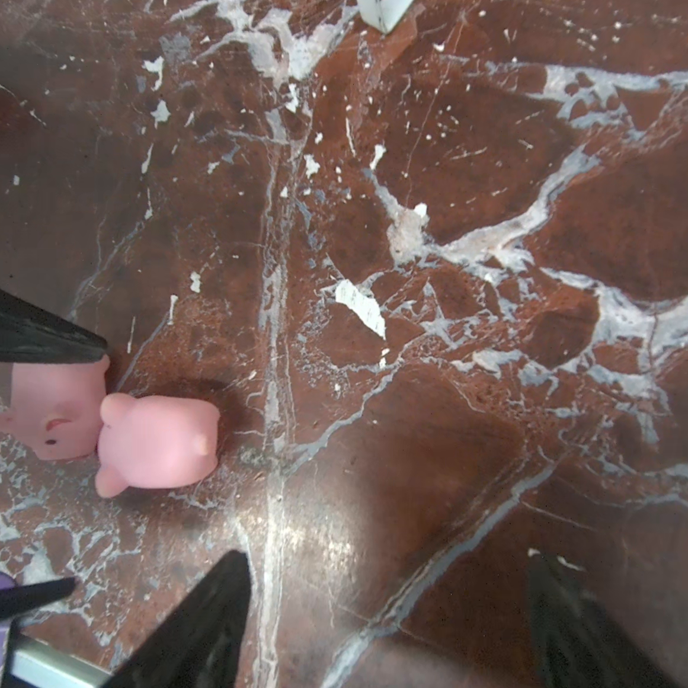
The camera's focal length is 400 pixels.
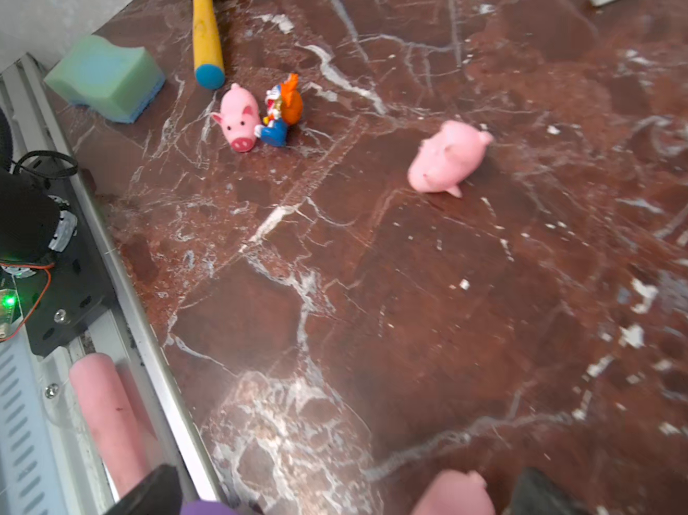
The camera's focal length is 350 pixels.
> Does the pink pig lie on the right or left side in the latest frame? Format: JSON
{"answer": "right"}
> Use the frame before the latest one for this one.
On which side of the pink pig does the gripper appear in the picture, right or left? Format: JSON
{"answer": "right"}
